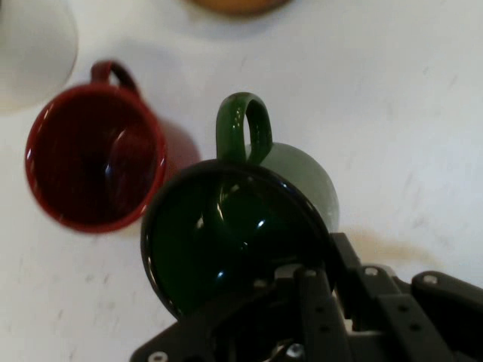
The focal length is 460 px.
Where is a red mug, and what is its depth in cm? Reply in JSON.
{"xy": [96, 148], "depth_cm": 36.7}
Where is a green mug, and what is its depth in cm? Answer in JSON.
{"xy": [232, 147], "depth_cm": 18.4}
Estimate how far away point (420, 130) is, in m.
0.334
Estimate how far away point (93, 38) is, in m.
0.406
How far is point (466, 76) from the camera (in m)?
0.330
